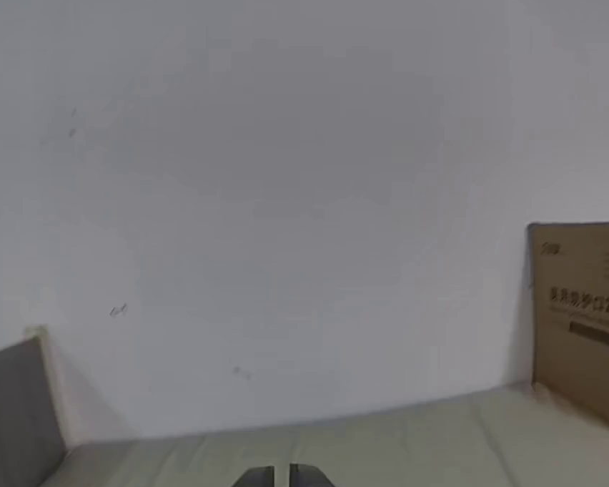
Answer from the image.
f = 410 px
depth to pixel <454, 56>: 1148 millimetres
pixel <417, 443> depth from viewpoint: 872 millimetres
Euclidean pixel <454, 56>–pixel <575, 259>: 695 millimetres
pixel <388, 393> camera range: 1108 millimetres
